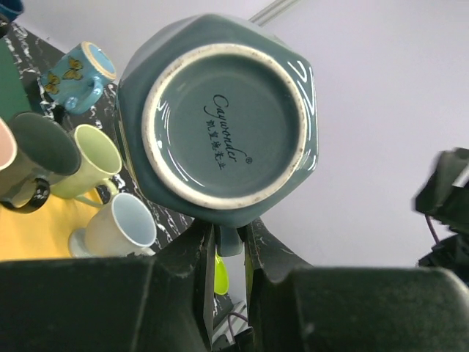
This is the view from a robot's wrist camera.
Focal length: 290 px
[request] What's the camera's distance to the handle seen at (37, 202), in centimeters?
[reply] about 30.5 cm
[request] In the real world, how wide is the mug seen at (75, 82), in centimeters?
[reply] about 13.2 cm
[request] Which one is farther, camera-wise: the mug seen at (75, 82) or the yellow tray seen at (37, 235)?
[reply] the mug
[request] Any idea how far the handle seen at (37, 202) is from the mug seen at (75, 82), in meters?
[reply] about 0.315 m
